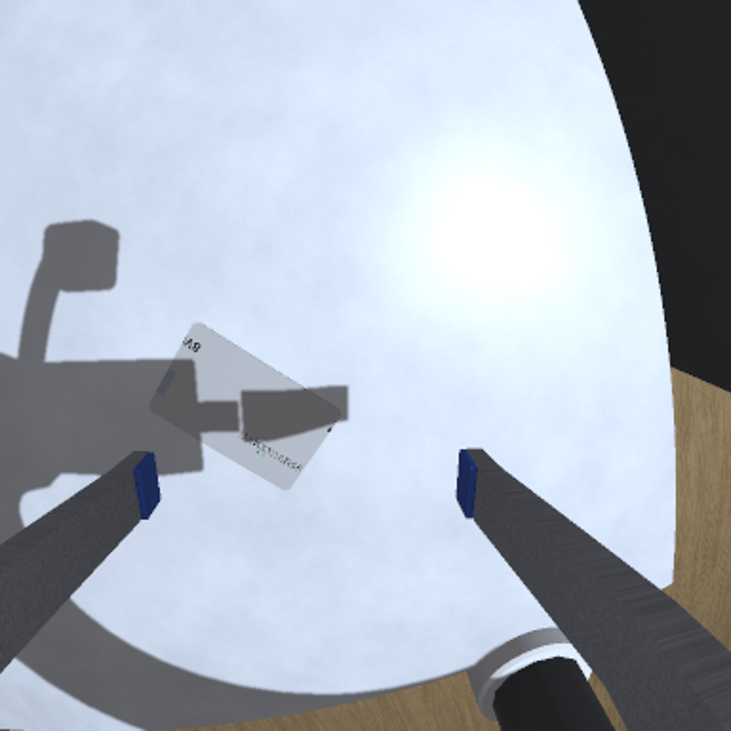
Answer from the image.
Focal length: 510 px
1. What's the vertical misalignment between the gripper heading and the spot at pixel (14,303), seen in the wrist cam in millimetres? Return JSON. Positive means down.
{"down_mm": -52}
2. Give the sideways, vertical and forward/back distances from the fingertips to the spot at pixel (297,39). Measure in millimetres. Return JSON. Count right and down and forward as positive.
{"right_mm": -8, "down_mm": -177, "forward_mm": 90}
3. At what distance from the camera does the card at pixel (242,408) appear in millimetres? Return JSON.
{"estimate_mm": 249}
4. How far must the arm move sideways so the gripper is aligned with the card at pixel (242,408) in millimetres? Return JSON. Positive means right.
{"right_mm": -36}
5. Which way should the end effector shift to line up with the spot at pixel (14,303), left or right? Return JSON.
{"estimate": "left"}
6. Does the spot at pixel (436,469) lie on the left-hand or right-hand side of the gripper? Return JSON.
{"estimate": "right"}
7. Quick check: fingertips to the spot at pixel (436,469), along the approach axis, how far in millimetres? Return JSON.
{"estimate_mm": 96}
